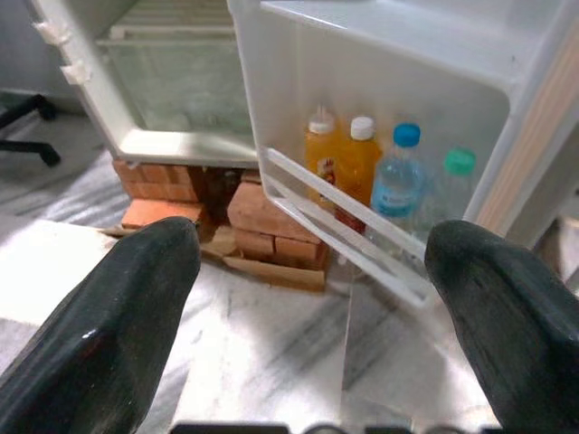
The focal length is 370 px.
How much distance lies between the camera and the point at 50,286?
0.919 m

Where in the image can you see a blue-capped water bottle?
(395, 185)

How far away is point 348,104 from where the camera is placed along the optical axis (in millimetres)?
475

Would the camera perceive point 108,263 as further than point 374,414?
No

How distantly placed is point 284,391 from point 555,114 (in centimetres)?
66.0

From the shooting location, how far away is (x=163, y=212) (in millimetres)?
961

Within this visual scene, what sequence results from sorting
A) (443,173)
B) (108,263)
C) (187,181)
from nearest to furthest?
(108,263) < (443,173) < (187,181)

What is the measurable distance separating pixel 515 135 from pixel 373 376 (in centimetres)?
59.8

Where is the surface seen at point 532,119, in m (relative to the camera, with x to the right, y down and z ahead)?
(0.169, -0.069, 0.255)

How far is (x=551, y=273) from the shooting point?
0.067 m

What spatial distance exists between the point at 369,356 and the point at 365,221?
39.8 cm

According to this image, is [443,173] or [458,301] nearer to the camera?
[458,301]

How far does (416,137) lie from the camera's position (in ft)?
1.325

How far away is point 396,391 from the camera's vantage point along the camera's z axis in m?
0.709

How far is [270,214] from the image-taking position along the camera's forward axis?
0.770 m

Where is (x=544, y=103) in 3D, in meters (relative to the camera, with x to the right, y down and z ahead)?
(0.171, -0.078, 0.246)

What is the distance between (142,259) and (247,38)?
444 millimetres

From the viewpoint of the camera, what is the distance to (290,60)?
1.632 feet
